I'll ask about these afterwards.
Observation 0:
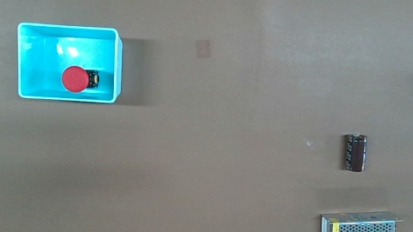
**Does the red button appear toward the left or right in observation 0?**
left

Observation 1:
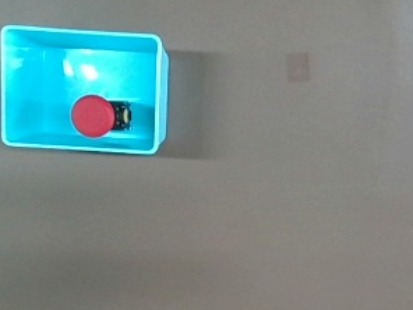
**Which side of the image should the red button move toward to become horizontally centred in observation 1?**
right

